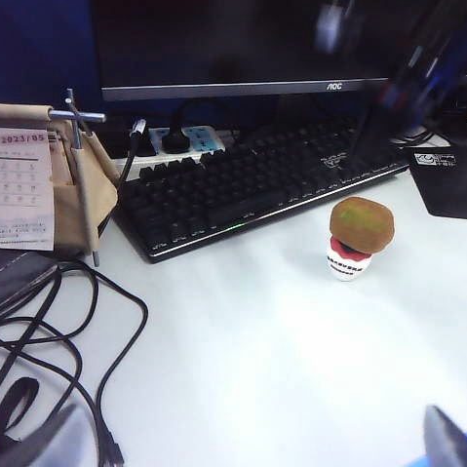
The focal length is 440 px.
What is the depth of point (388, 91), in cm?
35.4
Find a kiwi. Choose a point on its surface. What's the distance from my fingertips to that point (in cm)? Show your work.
Where the fingertips would meet: pixel (251, 411), depth ~ 9.5 cm
Kiwi: pixel (361, 222), depth ~ 45.7 cm
Forward = object depth - fingertip depth = 45.7 - 9.5 = 36.2 cm
Right of the fingertips ~ 7.8 cm
Down from the fingertips ~ -5.0 cm
Distance = sqrt(forward**2 + right**2 + down**2) = sqrt(36.2**2 + 7.8**2 + (-5.0)**2) = 37.4 cm
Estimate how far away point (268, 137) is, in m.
0.664
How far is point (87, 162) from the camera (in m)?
0.424
